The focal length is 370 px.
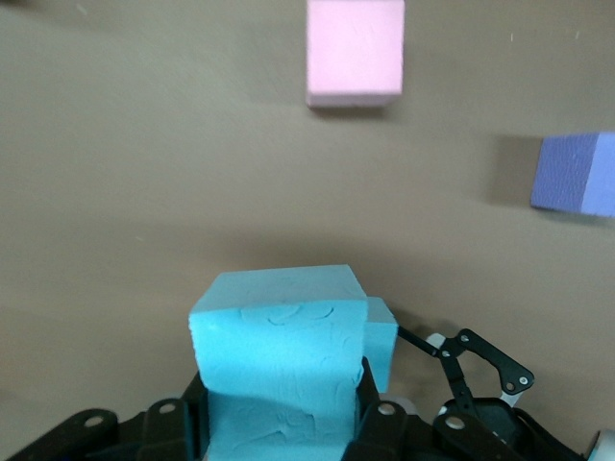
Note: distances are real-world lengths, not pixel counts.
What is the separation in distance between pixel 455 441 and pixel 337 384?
0.136 feet

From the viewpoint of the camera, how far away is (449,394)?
0.356 metres

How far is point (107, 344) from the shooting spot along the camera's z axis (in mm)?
331

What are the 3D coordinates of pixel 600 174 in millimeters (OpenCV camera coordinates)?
(206, -43, 262)

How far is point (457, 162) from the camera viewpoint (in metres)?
0.317

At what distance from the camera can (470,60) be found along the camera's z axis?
303 mm

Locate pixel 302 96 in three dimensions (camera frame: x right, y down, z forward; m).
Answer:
(-0.007, -0.112, 0.302)

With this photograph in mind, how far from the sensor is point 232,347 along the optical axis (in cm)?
12.3

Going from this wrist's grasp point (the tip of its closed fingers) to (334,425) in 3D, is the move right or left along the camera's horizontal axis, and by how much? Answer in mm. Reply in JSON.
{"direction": "right", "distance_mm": 19}

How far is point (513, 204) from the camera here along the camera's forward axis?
1.070 feet

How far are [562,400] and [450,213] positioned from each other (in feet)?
0.736

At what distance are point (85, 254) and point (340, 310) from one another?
0.279m

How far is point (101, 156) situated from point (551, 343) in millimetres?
437

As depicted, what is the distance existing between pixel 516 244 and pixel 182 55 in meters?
0.326

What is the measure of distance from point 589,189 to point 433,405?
9.20 inches

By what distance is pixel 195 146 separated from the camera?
305mm

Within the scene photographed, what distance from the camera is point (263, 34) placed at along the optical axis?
292 millimetres

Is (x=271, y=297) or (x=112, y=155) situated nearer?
(x=271, y=297)

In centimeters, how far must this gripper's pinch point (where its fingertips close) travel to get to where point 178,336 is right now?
20.3

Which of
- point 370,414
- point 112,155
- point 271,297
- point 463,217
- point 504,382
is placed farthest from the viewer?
point 463,217

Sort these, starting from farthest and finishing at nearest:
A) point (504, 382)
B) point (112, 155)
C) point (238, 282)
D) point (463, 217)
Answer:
point (463, 217) > point (112, 155) > point (504, 382) > point (238, 282)

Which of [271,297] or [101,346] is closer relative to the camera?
[271,297]

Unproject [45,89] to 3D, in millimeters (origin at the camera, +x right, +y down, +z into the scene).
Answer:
(-209, -114, 291)

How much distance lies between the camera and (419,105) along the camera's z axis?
307 millimetres

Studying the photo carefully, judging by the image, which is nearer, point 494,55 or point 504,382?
point 504,382

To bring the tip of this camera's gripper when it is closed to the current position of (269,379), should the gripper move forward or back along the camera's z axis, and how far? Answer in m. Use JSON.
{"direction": "back", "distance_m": 0.038}

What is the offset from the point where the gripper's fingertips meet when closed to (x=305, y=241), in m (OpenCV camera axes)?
(0.006, -0.056, 0.159)
